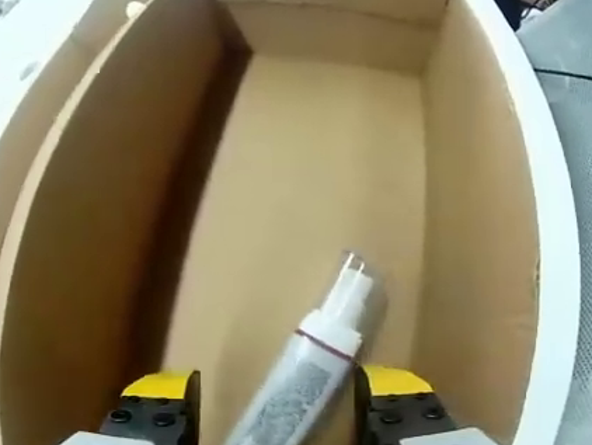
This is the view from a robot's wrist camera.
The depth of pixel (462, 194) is 0.12 meters.
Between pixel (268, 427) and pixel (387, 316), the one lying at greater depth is pixel (387, 316).
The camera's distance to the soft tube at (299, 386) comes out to 0.11 meters.
